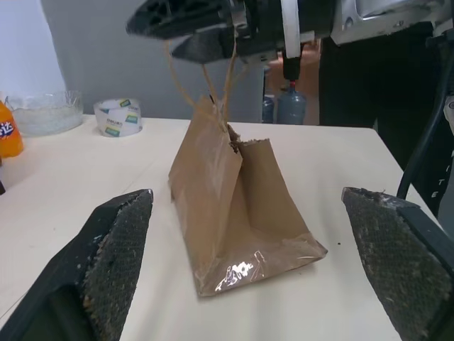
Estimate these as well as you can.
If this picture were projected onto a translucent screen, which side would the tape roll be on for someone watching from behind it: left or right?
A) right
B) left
A)

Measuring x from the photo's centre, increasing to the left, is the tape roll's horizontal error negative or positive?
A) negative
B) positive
B)

